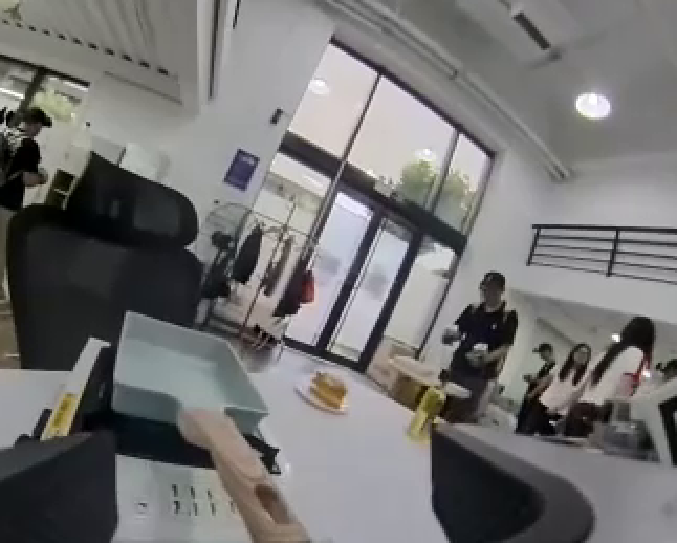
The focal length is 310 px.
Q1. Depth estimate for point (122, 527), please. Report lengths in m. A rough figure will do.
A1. 0.14 metres

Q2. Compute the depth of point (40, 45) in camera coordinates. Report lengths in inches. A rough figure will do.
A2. 87 inches

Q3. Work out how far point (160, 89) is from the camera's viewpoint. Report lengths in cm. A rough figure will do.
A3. 295 centimetres

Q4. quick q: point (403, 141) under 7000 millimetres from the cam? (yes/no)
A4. yes

